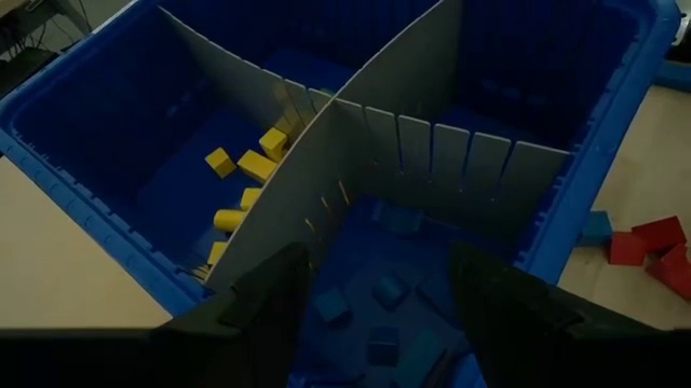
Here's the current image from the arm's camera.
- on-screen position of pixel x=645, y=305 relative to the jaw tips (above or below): Below
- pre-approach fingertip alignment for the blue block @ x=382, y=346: Right by 0.03 m and down by 0.22 m
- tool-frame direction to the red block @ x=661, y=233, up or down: Down
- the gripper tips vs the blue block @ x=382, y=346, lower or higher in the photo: Higher
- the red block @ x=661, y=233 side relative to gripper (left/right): Right
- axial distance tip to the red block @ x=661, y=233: 0.24 m
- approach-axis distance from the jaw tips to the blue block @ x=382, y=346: 0.20 m
